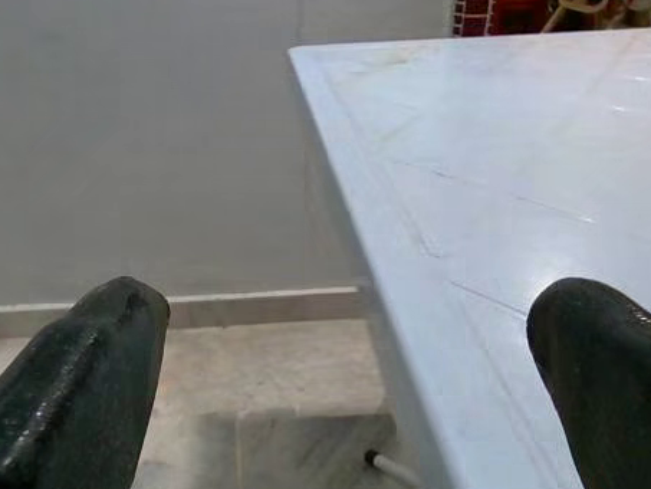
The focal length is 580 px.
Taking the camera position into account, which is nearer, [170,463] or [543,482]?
[543,482]

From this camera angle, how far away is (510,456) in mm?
194

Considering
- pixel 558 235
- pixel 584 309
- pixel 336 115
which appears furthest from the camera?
pixel 336 115

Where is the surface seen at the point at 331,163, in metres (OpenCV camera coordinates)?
(0.004, -0.058, 0.426)

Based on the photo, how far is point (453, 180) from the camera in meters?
0.396

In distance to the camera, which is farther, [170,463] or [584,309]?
[170,463]

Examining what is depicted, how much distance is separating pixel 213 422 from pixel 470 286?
38.50 inches

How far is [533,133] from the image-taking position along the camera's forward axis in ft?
1.555

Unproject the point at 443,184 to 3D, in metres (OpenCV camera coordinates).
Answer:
(0.077, -0.039, 0.389)

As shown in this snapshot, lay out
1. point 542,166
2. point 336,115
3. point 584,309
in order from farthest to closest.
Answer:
point 336,115, point 542,166, point 584,309

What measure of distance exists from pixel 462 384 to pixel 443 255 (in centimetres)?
9.9

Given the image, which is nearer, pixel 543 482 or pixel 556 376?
pixel 556 376

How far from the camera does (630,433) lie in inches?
2.97

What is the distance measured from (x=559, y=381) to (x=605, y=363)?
15 mm

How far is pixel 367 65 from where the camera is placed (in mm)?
677

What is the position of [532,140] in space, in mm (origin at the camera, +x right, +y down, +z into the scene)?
(159, -80, 461)

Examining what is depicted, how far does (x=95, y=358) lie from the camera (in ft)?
0.232

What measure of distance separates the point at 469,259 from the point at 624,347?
9.07 inches

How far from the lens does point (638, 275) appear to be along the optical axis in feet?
0.959

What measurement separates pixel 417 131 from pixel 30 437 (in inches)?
17.66

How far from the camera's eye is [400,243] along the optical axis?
12.68 inches

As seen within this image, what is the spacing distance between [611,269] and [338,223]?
0.167 m

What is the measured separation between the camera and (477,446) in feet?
0.647
